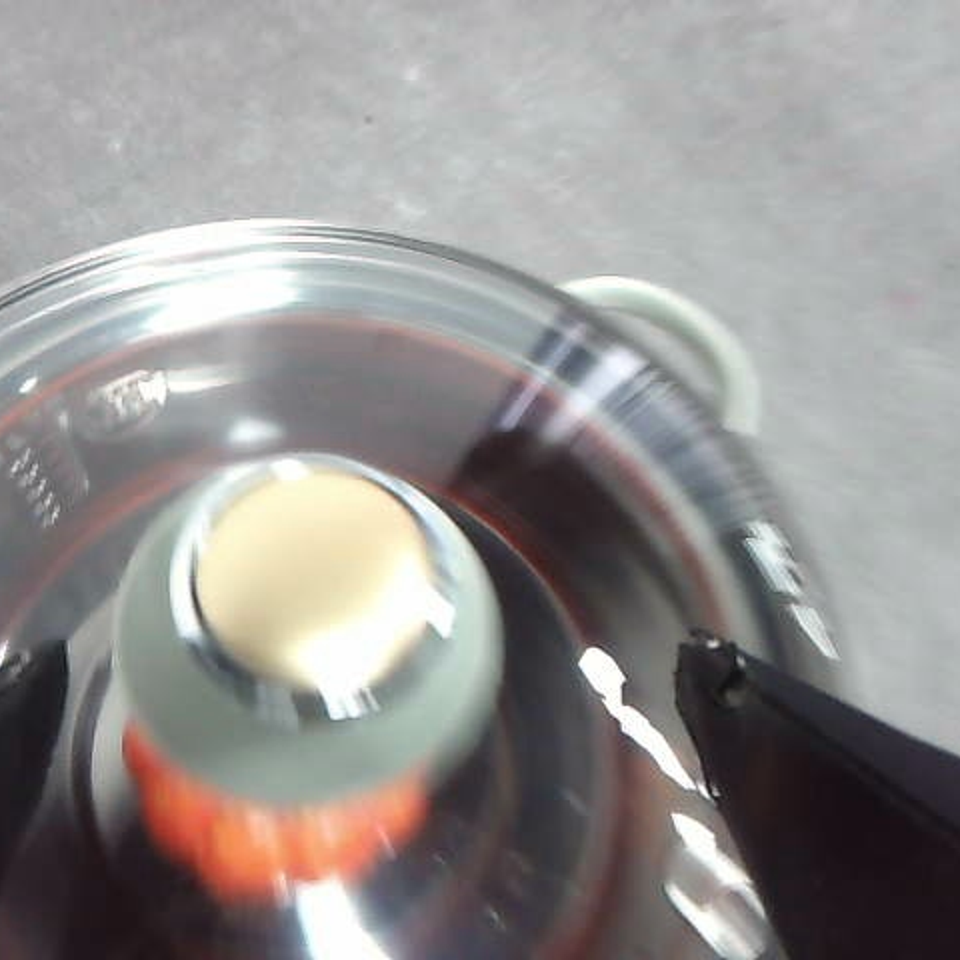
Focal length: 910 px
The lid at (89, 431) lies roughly 15 centimetres from the fingertips.
